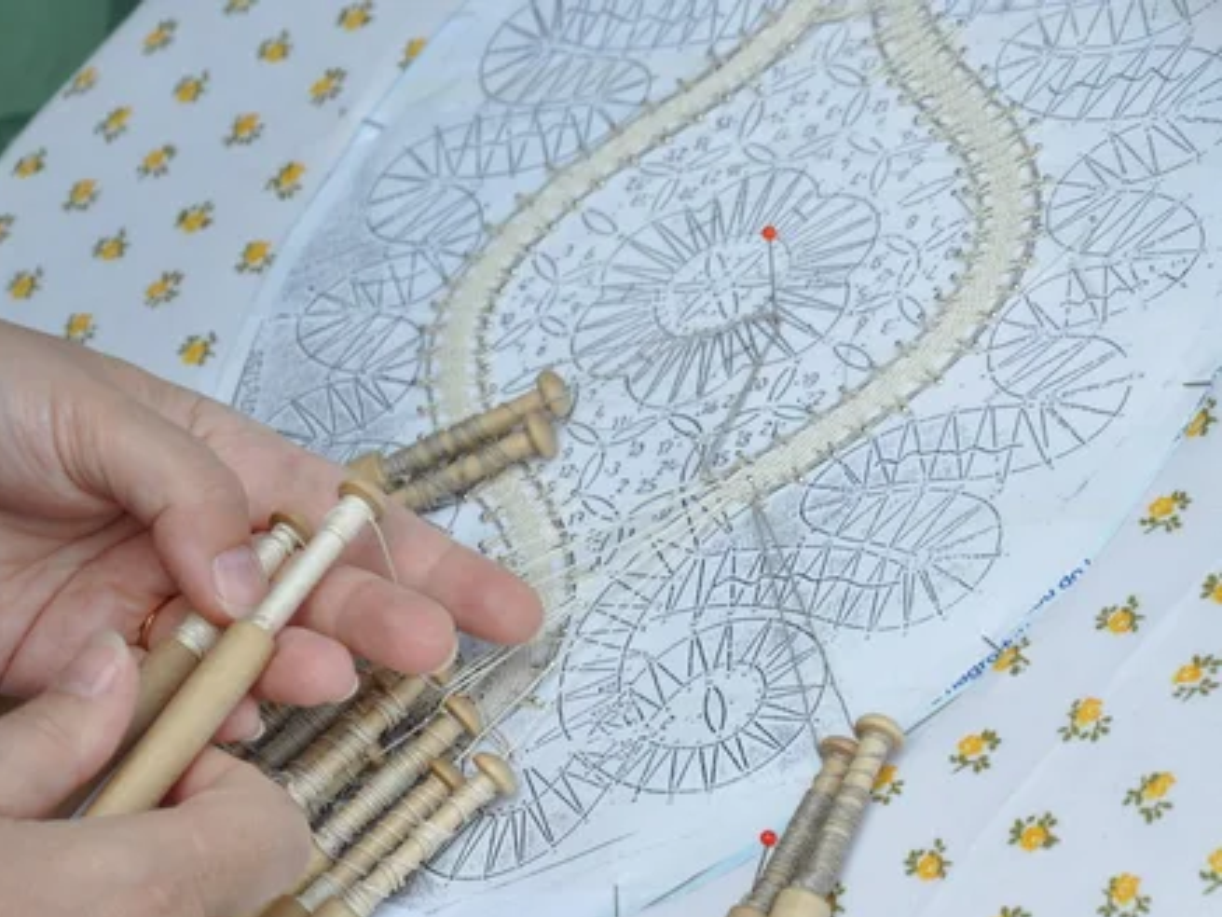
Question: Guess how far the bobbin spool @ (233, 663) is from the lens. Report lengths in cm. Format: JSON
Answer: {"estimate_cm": 61.5}

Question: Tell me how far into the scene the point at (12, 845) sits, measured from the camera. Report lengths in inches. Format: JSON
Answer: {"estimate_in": 22.4}

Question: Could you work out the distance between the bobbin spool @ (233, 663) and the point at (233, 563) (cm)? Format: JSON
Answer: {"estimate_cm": 3.5}

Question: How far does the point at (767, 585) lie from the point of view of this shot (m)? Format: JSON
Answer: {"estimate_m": 0.665}

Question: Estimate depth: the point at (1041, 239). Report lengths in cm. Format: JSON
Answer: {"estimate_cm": 68.4}

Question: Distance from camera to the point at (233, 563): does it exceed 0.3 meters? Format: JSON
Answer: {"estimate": true}

